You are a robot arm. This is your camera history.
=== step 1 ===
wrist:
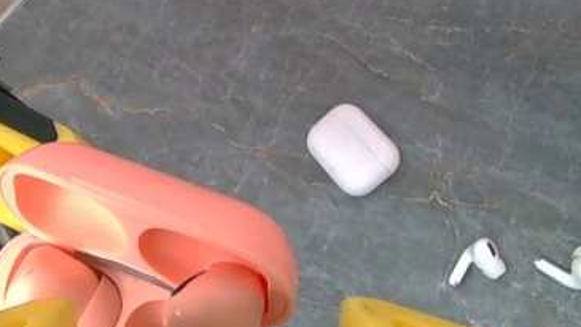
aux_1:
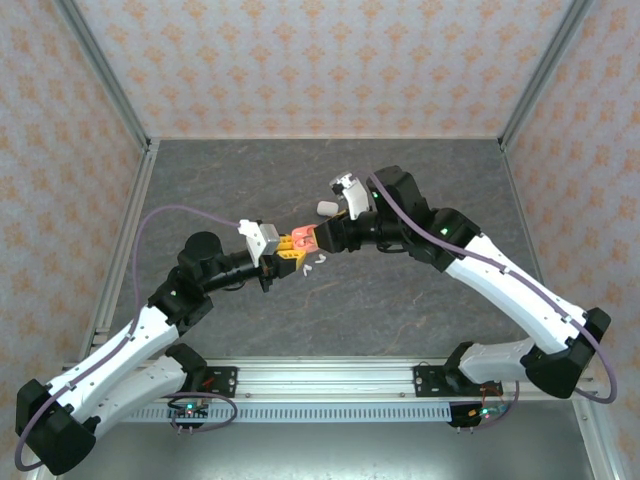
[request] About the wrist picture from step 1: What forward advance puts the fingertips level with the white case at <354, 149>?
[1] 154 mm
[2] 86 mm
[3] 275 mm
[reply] [3]
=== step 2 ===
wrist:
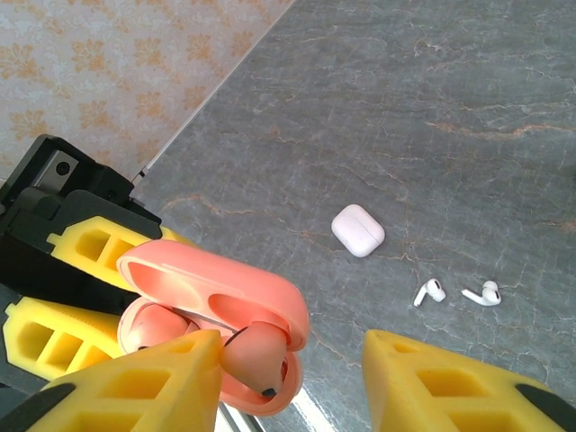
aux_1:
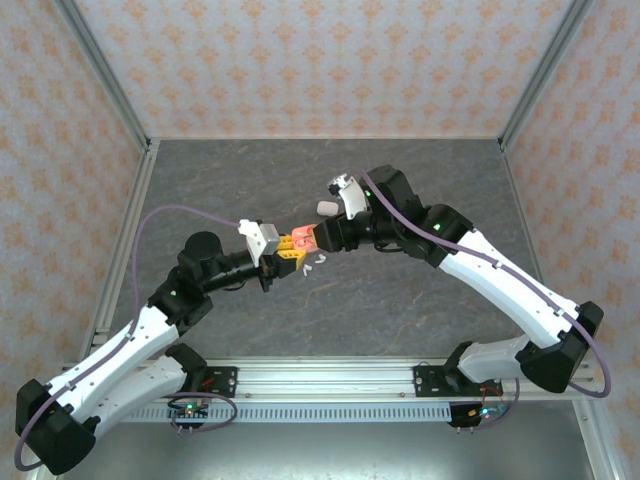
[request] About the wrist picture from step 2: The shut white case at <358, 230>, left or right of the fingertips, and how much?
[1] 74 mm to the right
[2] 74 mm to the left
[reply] [1]
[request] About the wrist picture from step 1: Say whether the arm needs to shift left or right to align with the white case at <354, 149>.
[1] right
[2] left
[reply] [1]
